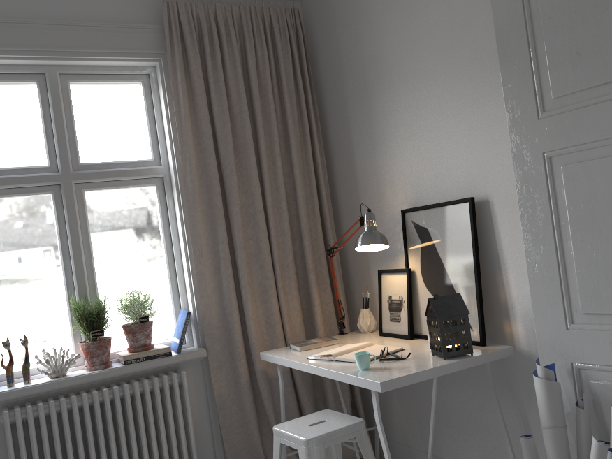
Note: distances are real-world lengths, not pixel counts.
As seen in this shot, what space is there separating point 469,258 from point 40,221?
2.07 m

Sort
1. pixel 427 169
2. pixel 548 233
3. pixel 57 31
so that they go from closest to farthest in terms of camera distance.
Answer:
pixel 548 233, pixel 427 169, pixel 57 31

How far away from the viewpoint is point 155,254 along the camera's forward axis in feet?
10.9

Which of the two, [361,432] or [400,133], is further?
[400,133]

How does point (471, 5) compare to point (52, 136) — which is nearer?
point (471, 5)

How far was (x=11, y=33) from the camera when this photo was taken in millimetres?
2970

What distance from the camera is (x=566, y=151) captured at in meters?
2.02

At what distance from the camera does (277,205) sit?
3441mm

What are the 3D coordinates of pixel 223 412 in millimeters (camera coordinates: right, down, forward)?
(-430, 959, 3233)

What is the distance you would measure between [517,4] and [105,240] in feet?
7.33

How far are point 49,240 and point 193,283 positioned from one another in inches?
29.2

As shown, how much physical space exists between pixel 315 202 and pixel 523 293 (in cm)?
142

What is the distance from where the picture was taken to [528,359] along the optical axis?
2432mm

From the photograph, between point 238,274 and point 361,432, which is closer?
point 361,432

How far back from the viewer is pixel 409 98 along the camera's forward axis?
292cm

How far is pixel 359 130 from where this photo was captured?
3.32 m

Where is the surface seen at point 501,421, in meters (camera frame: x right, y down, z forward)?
(0.79, 0.78, 2.49)

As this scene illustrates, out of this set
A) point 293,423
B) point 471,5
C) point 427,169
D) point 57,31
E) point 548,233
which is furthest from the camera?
point 57,31

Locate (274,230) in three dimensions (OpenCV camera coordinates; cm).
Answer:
(-17, 1, 338)

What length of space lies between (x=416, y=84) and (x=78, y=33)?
168 centimetres

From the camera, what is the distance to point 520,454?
253cm

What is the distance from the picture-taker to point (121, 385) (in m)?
3.01

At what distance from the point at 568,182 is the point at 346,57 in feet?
5.45
